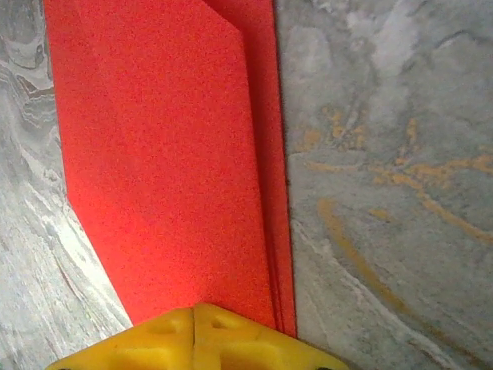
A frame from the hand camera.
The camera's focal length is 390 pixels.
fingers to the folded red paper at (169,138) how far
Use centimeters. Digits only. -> 4.5
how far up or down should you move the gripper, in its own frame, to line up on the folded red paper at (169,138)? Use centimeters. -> 4.1 up
